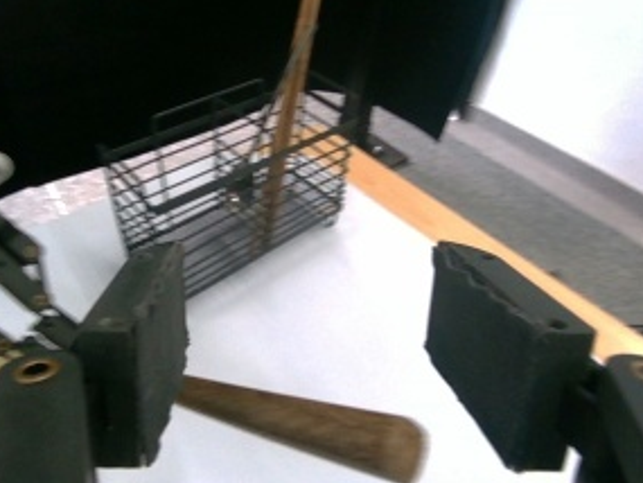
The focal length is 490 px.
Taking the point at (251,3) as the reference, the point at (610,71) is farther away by 0.29 metres.
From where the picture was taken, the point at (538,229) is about 1.59 metres away.
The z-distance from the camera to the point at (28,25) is 0.94 metres.
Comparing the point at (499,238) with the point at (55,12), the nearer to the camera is the point at (55,12).
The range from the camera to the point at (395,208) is 0.58 metres.
